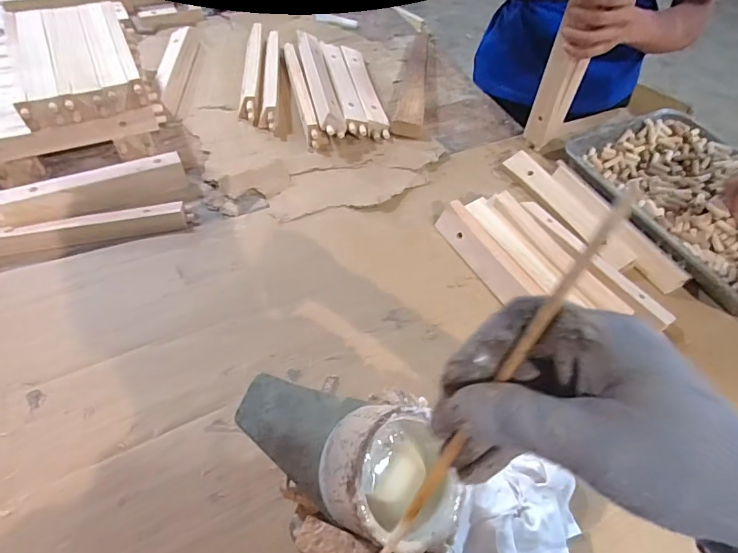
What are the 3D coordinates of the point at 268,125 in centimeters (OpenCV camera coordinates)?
(-16.3, -24.6, 76.3)

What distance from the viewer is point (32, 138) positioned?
25.55 inches

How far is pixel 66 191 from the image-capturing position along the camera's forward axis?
613 mm

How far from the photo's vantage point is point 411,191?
712 mm

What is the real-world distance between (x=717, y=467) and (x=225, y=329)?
494 millimetres

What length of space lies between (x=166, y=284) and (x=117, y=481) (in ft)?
0.74

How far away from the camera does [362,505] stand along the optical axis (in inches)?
10.46

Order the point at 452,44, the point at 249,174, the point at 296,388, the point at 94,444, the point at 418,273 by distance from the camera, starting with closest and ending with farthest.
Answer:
the point at 296,388 < the point at 94,444 < the point at 418,273 < the point at 249,174 < the point at 452,44

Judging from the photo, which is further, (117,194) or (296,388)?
(117,194)

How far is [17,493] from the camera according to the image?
43.5 centimetres

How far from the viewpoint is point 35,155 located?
0.67 meters

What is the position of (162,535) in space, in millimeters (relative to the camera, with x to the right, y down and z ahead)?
(-186, 234, 427)

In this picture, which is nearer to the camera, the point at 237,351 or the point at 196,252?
the point at 237,351

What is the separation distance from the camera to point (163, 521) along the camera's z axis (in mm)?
434

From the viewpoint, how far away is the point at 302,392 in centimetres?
31.2

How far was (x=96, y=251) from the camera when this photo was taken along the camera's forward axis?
2.003ft

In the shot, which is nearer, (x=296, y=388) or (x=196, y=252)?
(x=296, y=388)

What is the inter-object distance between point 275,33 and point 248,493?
2.684 feet

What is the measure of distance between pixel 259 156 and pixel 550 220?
1.498 ft

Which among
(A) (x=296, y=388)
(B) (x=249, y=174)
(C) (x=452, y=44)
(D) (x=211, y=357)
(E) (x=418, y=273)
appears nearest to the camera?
(A) (x=296, y=388)

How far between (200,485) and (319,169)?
47.0cm

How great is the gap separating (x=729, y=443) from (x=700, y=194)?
0.71 m

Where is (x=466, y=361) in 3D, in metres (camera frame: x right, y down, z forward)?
(0.039, 0.034, 0.185)
